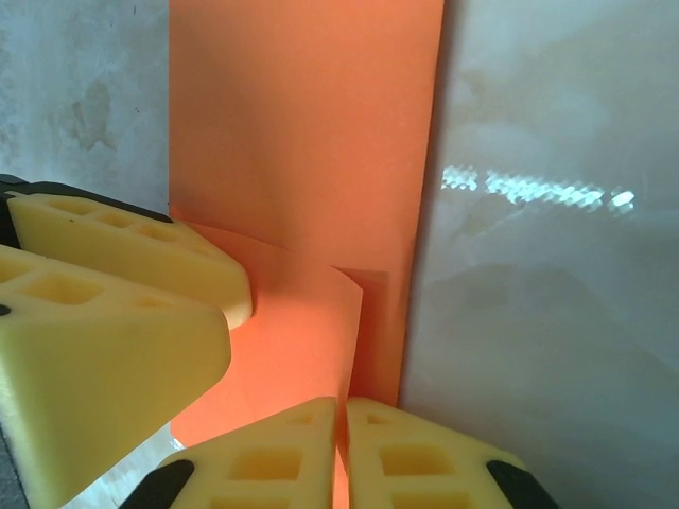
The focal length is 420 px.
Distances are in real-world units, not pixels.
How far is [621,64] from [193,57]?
0.342 ft

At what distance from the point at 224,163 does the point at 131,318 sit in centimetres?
5.8

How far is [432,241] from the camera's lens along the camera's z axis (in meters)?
0.080

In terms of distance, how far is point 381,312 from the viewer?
8.5 centimetres

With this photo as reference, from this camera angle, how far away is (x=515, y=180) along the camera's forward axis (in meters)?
0.069

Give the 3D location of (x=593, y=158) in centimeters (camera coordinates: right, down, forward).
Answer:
(3.8, -1.5, 6.1)

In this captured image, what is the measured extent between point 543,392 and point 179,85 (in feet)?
0.403

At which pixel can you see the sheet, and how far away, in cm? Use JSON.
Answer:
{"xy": [307, 159], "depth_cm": 9.3}

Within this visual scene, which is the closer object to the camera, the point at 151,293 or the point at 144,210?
the point at 151,293

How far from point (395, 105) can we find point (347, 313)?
0.142ft

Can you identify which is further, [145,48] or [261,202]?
[145,48]

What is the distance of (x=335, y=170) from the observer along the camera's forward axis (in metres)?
0.089

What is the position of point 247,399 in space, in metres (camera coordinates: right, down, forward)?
(-0.026, 0.040, 0.118)

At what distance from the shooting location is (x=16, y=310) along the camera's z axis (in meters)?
0.059

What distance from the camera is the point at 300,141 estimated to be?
3.70 inches

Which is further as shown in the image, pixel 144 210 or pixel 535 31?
pixel 144 210

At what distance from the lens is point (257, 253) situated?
10.7 cm

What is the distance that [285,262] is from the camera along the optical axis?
0.101 meters
